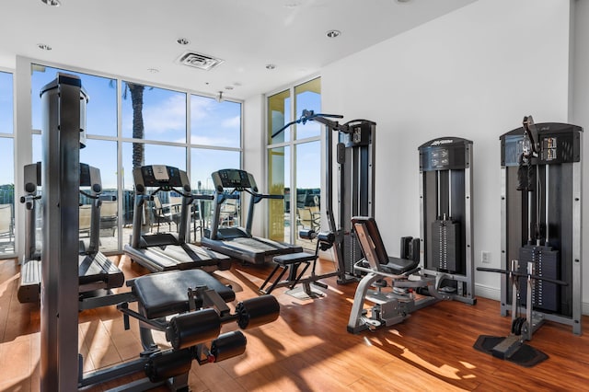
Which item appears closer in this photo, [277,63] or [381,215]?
[381,215]

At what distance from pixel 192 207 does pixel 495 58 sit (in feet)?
17.8

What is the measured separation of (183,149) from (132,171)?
7.41 feet

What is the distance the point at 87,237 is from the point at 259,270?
310cm

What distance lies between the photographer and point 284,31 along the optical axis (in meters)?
4.31

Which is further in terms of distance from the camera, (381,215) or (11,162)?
(11,162)

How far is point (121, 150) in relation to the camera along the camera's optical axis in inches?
242

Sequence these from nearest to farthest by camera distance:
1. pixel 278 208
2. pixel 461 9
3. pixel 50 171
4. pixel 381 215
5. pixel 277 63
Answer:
pixel 50 171 < pixel 461 9 < pixel 381 215 < pixel 277 63 < pixel 278 208

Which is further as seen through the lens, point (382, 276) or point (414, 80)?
point (414, 80)

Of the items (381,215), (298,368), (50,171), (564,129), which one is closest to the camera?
(50,171)

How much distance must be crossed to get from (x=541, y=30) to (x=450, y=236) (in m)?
2.07

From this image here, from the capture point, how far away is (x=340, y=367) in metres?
2.17

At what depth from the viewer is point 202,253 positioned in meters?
4.46

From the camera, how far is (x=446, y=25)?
3832mm

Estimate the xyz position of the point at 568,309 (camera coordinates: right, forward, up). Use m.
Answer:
(2.19, 2.73, -0.91)

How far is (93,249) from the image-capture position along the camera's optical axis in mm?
4070

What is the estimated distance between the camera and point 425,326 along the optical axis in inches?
112

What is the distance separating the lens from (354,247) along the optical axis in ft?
13.9

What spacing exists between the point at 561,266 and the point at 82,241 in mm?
5338

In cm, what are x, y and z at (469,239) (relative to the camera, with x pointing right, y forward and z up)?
(174, 339, -43)

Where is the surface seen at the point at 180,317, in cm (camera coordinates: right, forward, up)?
(-44, 132, -47)

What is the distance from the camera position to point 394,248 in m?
4.39

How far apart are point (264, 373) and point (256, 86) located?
5.59 m
